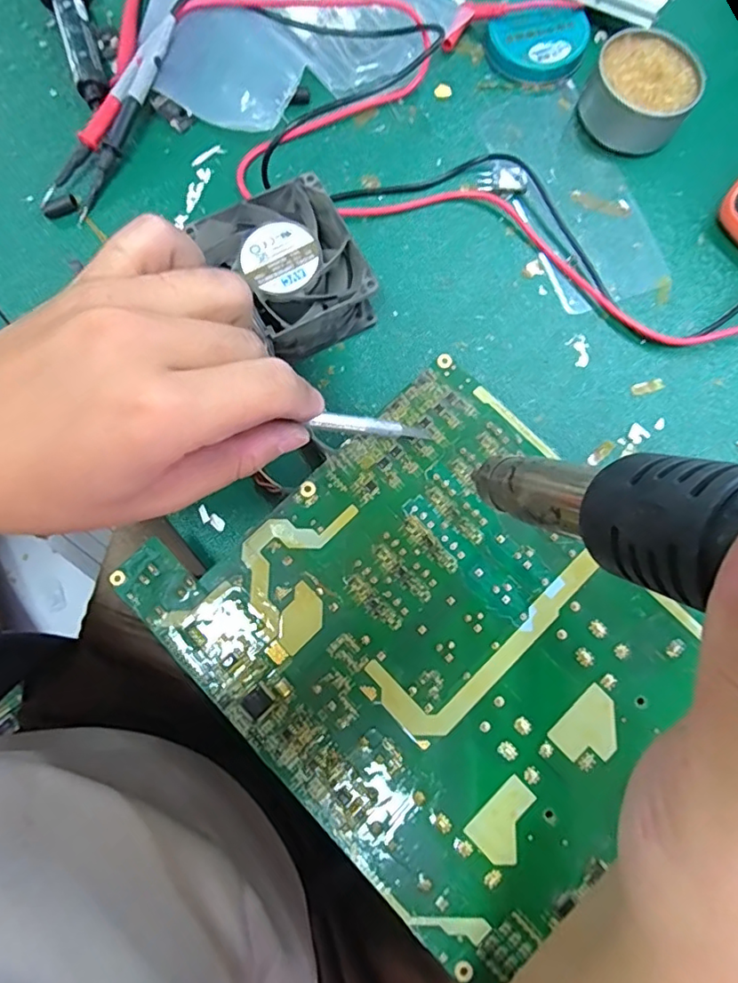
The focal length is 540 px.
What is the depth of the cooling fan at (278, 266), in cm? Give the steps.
Edge pixels: (251, 199), (331, 346)
True size ≈ 9.5 cm
Size in the image = √((331 - 251)² + (346 - 199)²) = 167 px
Distance = focal length · true size / size in the image = 540 · 9.5 / 167 = 30.7 cm
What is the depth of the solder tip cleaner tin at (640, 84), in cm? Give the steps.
Edge pixels: (672, 36), (606, 150)
True size ≈ 8.1 cm
Size in the image = √((672 - 606)² + (150 - 36)²) = 132 px
Distance = focal length · true size / size in the image = 540 · 8.1 / 132 = 33.1 cm
